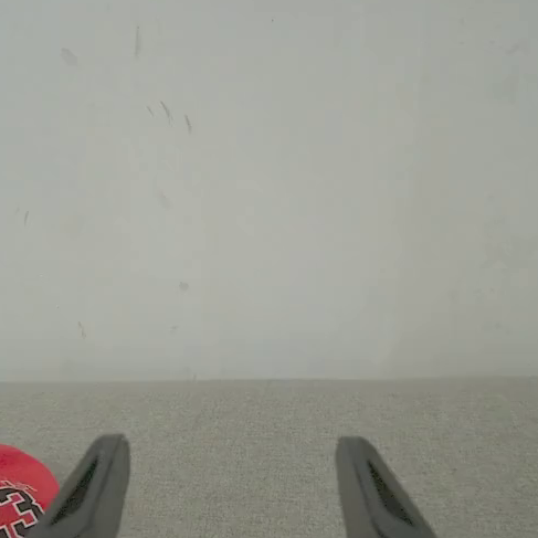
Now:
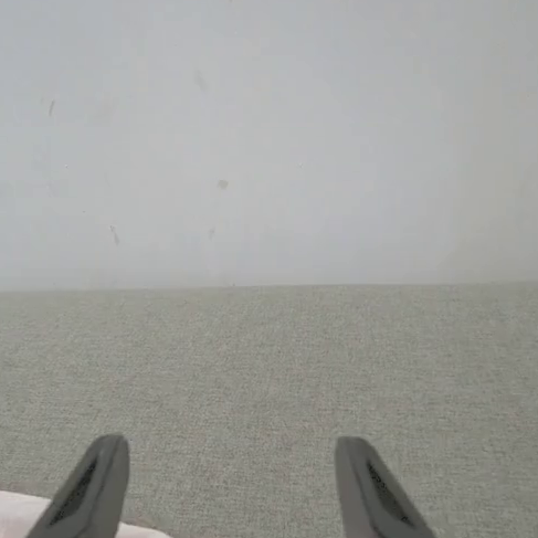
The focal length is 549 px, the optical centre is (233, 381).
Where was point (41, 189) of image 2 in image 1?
[13, 287]
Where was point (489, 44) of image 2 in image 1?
[416, 173]
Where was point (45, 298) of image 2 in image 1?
[12, 391]
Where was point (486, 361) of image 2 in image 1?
[421, 454]
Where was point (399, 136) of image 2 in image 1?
[342, 248]
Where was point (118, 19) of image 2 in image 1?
[91, 144]
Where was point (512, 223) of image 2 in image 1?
[447, 324]
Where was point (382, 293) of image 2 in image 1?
[330, 388]
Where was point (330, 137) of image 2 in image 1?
[282, 248]
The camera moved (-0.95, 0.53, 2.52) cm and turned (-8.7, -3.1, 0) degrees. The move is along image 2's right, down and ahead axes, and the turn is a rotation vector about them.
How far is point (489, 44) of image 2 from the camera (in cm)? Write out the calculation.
Same point in image 1: (416, 173)
Lens distortion: too large to triangulate
Depth by eye ≈ 41.1 cm
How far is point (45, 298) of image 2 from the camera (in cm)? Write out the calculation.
Same point in image 1: (12, 391)
Lens distortion: small
Corrected for the turn = (12, 391) rotated by (8.7, 3.1, 0) degrees = (44, 308)
Shift in y = 308 − 298 = 10 px
Pixels from centre = 308 − 381 = -73 px
Depth = (focal length × move down − pixels from centre × move ahead) / shift = (549 × 0.53 − (-73) × 2.52) / 10 = (290.97 − (-183.96)) / 10 = 474.93 / 10 = 47.5 cm
